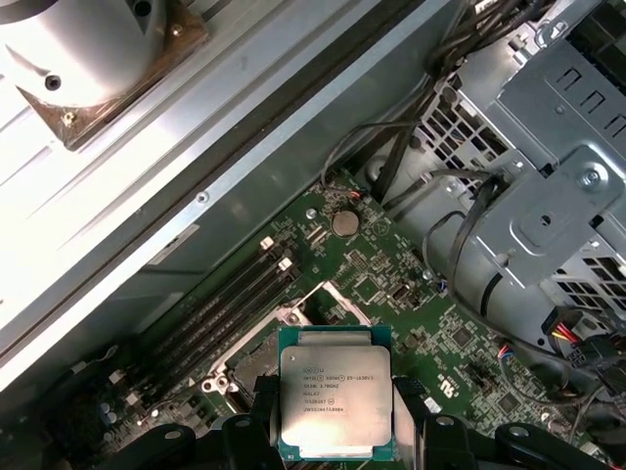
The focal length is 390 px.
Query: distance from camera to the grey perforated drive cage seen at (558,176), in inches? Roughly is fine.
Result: Depth: 9 in.
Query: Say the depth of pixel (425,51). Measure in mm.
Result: Its depth is about 236 mm.
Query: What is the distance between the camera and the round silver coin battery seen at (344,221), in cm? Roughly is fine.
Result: Roughly 30 cm.
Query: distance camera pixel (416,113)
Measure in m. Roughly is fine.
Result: That's 0.29 m.
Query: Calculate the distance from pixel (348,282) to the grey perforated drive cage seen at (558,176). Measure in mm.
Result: Roughly 153 mm in a straight line.
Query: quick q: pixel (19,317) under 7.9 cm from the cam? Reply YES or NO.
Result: NO
